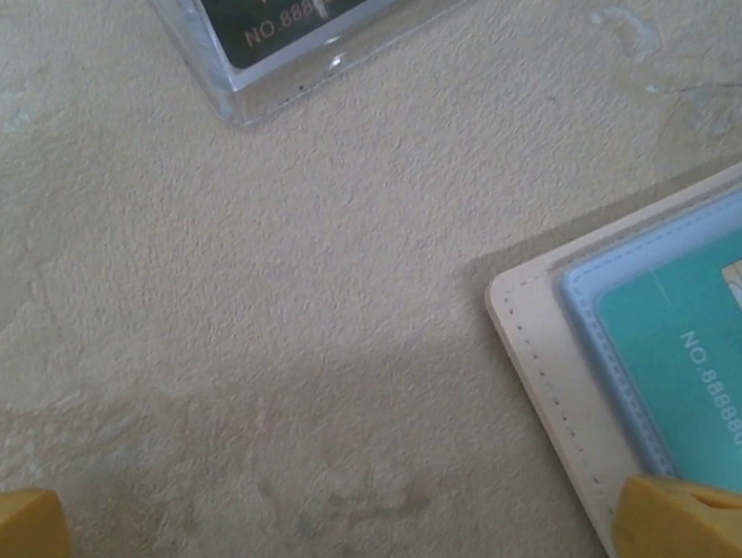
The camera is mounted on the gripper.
**If a scanner swept across the photo starting from its right edge, which would it reach first, the teal credit card near column 681, row 313 or the dark VIP card near column 260, row 7?**
the teal credit card

**A gripper sweeps horizontally across the image from the right edge to the left edge. Which does it pass first, the dark VIP card near column 260, row 7 or the teal credit card near column 681, row 313?**
the teal credit card

